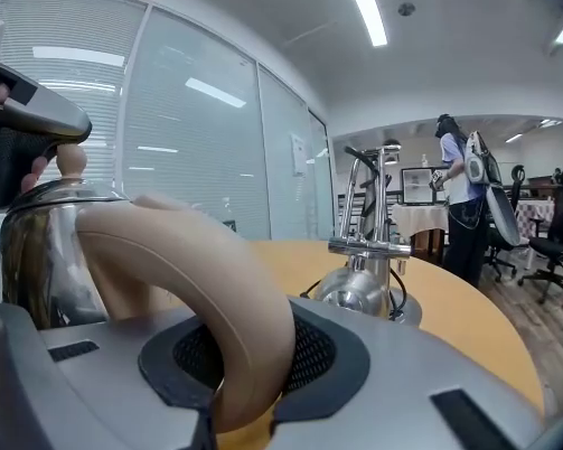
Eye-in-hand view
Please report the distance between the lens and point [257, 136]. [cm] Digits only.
131.9

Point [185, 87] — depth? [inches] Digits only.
28.8

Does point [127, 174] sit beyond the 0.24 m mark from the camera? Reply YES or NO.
YES

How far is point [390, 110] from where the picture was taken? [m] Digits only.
2.428

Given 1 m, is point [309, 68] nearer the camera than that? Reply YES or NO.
NO

